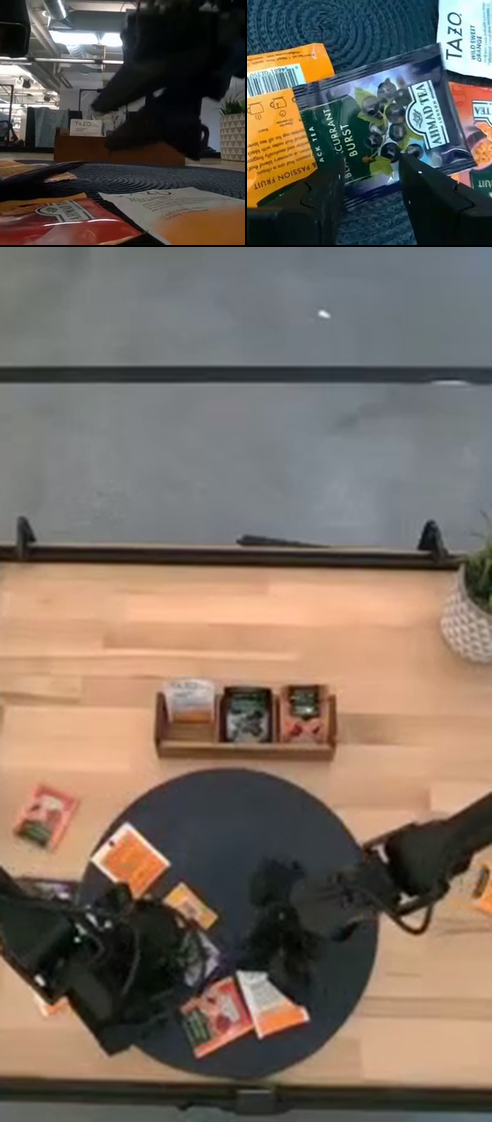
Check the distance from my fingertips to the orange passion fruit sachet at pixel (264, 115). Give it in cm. 5.6
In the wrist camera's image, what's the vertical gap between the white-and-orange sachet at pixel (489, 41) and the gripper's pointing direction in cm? up 5.8
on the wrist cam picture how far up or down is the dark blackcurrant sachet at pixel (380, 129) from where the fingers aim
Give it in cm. up 1.2
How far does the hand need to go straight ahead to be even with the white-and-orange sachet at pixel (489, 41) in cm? 5.8
